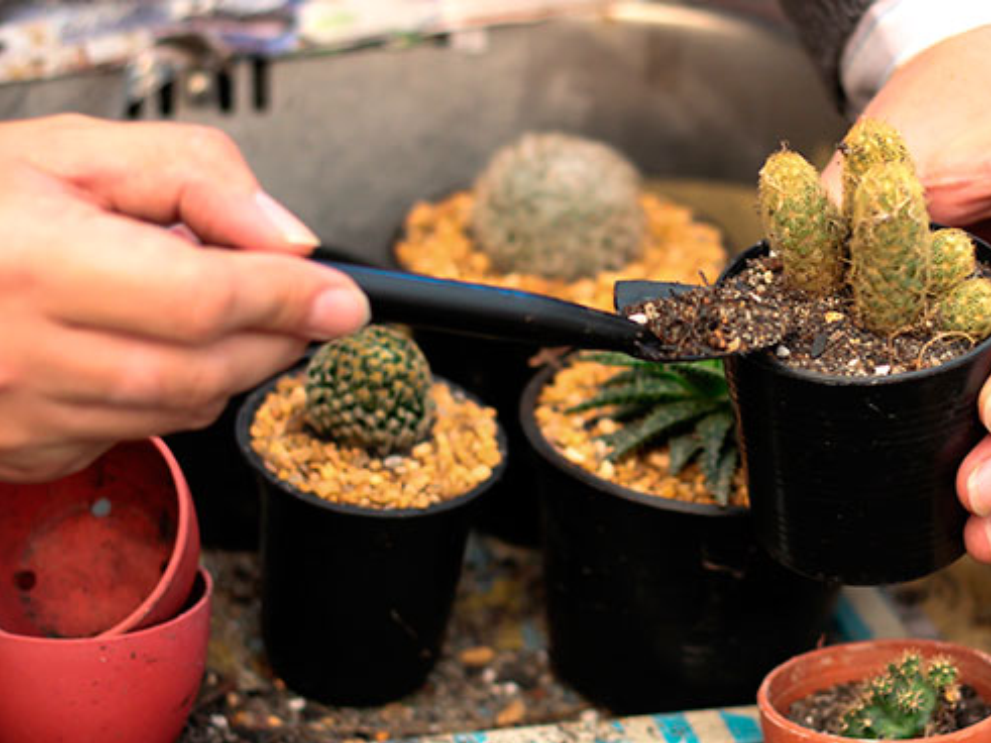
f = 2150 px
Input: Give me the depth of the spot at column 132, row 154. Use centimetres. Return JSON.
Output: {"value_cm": 50.5}
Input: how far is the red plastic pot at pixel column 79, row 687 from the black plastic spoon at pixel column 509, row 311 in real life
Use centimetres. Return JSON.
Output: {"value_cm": 18.7}
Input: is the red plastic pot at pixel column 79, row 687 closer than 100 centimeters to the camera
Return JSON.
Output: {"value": true}
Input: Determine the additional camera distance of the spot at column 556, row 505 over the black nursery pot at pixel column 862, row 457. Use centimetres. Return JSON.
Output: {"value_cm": 13.6}
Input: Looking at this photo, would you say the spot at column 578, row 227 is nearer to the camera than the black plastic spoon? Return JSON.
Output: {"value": false}
